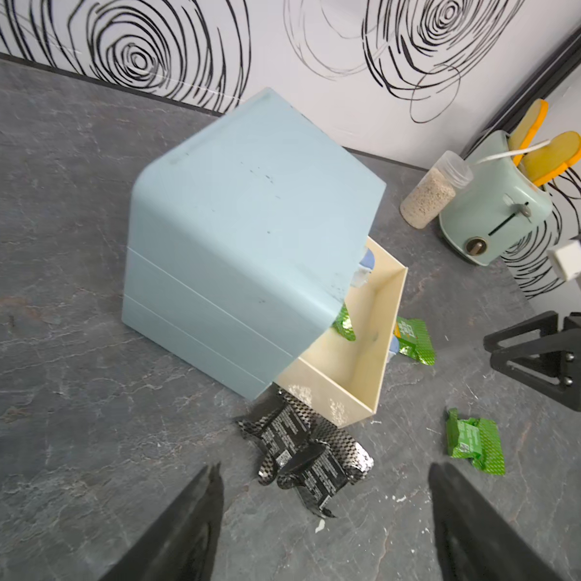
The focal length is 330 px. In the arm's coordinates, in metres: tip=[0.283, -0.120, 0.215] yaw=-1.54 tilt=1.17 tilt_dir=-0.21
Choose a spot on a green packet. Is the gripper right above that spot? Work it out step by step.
Green packet: at (411, 331)
Where the gripper would land: (185, 521)
Gap right in the picture ≈ 0.244 m
Gap up in the picture ≈ 0.210 m
Picture right, in the arm's axes = (cos(yaw), sin(yaw)) = (cos(-1.54), sin(-1.54)) = (0.031, -1.000)
Picture up, in the arm's axes = (-sin(yaw), cos(yaw)) = (1.000, 0.031)
Move = gap right * picture right + gap up * picture up = 0.244 * (0.031, -1.000) + 0.210 * (1.000, 0.031) = (0.218, -0.237) m
Goal = tip + move = (0.283, -0.120) + (0.218, -0.237) = (0.501, -0.357) m
Distance to move = sqrt(0.218^2 + (-0.237)^2) = 0.322 m
Lined up (within 0.02 m)? 0.322 >= 0.02, so no
